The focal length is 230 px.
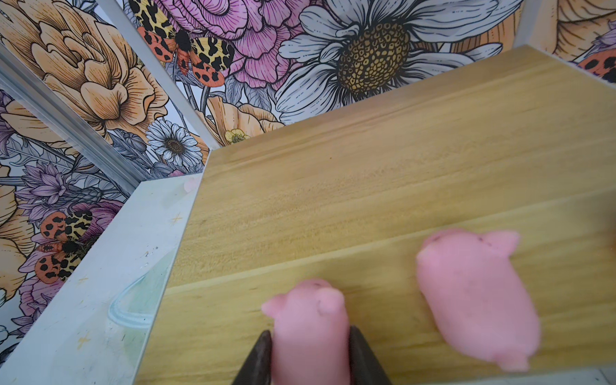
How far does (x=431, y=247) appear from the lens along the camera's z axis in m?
0.09

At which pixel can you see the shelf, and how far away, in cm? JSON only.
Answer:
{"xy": [379, 177], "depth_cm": 15.0}

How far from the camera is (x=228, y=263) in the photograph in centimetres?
14.3

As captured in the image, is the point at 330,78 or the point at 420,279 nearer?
the point at 420,279

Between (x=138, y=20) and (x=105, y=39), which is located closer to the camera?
(x=138, y=20)

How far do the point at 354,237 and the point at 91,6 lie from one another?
0.51 metres

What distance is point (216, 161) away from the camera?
0.744ft

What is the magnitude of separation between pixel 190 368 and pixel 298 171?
0.421 feet

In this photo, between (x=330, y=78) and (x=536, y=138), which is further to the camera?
(x=330, y=78)

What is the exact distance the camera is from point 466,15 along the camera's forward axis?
29.5 cm

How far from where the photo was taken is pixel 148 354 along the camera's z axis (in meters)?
0.12

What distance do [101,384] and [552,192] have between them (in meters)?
0.49

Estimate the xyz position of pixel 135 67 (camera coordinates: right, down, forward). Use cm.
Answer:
(-30.1, -20.3, 42.4)

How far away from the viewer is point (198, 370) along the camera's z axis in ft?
0.35

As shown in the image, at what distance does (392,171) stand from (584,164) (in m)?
0.09

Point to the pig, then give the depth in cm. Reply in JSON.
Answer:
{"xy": [308, 341], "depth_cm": 7.8}

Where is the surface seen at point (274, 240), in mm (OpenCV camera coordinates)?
(-21, 29, 143)

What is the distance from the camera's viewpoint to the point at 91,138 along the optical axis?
54.6cm

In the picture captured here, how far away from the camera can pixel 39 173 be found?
0.48 m
